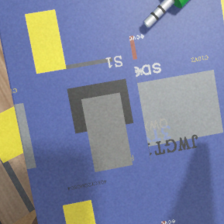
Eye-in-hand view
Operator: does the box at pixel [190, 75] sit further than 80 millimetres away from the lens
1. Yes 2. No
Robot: 1
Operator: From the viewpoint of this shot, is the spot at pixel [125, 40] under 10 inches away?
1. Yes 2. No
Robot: 1
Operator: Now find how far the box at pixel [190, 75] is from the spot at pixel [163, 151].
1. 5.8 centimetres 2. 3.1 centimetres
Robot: 2
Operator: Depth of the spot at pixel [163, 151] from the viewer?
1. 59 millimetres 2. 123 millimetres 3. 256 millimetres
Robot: 2
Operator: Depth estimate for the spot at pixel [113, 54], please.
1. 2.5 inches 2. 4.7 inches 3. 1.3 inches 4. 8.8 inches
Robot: 2
